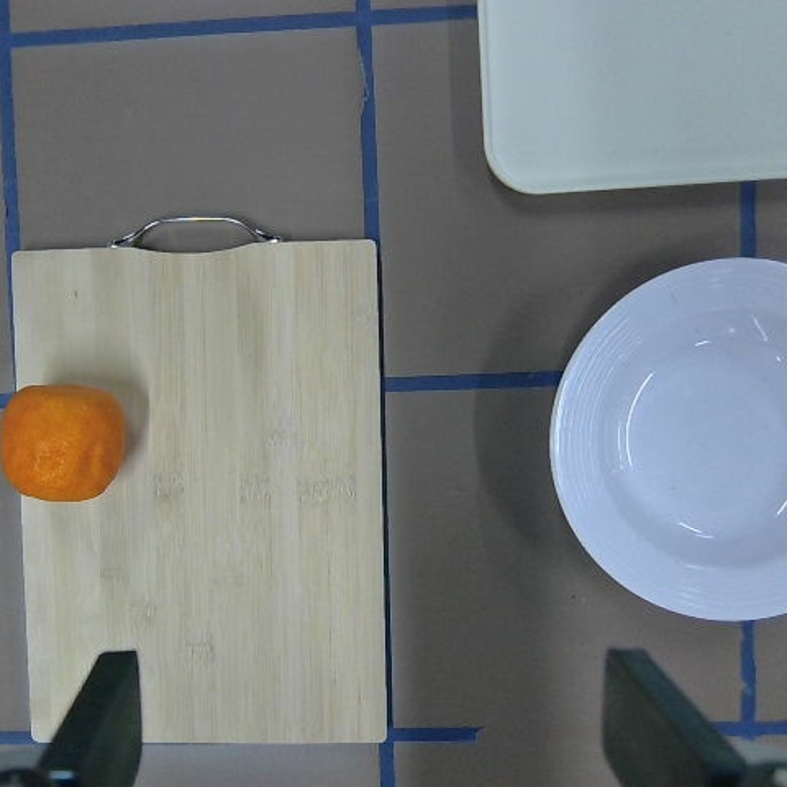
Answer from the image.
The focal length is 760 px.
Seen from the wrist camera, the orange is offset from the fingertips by 6 in to the left.
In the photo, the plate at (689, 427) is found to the right of the gripper.
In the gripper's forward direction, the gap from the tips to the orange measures 11 in.
